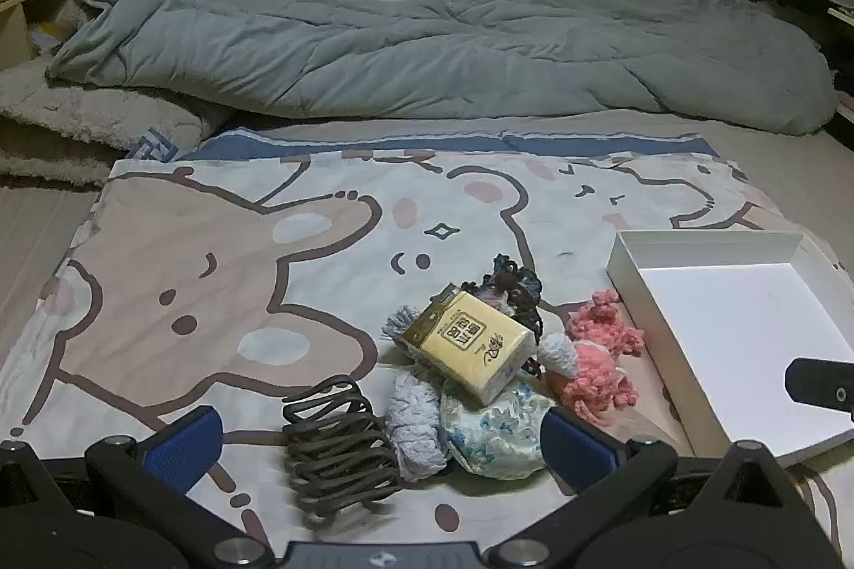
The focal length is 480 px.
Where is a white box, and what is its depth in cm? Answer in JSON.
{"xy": [725, 309], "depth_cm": 41.9}
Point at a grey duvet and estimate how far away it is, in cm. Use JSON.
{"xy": [247, 26], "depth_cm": 66.4}
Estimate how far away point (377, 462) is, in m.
0.290
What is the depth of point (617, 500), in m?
0.072
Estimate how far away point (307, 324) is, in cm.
42.1
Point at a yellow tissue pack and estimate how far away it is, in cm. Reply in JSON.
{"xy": [470, 341], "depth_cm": 30.4}
